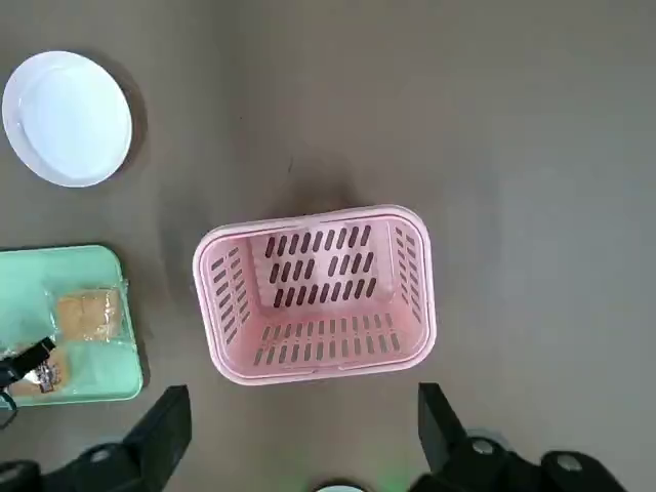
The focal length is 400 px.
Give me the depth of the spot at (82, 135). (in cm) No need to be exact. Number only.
58

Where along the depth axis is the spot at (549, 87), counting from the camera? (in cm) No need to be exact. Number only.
55

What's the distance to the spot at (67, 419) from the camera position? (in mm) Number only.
685

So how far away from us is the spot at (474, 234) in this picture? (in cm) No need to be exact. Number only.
59

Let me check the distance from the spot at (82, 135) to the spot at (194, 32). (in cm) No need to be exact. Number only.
22

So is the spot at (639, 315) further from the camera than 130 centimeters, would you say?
No

